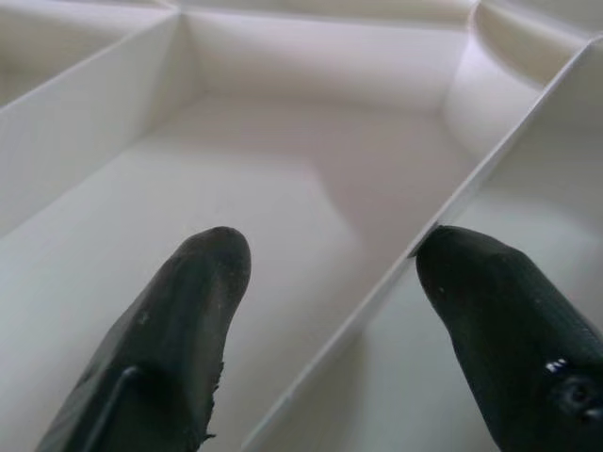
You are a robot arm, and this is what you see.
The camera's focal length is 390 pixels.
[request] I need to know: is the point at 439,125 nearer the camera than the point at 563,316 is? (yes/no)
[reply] No
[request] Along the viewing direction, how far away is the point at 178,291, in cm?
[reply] 6.5
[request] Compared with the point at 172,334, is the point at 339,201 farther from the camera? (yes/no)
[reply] Yes
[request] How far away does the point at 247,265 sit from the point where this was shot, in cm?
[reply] 9.9
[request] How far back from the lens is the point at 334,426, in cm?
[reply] 9.8
